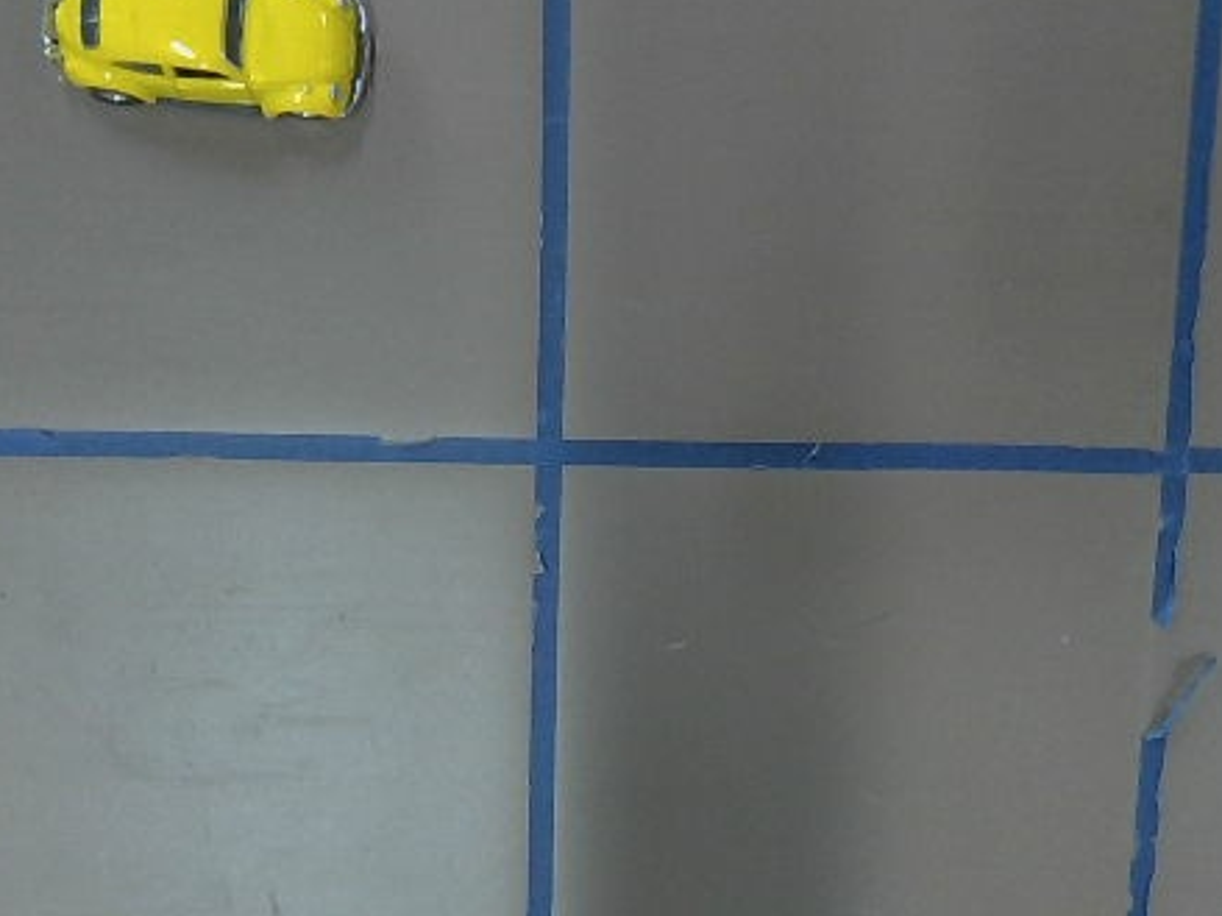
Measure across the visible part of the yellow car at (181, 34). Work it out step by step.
True span ≈ 11.3 cm
Edge pixels: (46, 21), (367, 54)
Span in pixels = √((367 - 46)² + (54 - 21)²) = 323 px
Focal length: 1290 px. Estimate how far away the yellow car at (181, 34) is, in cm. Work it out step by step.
Distance = focal length × true span / span in pixels = 1290 × 11.3 / 323 = 45.1 cm
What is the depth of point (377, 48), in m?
0.477
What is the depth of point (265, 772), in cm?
50.7
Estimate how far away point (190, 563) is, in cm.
49.7
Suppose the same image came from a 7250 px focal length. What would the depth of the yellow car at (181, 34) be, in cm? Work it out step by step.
Distance = focal length × true span / span in pixels = 7250 × 11.3 / 323 = 253.6 cm
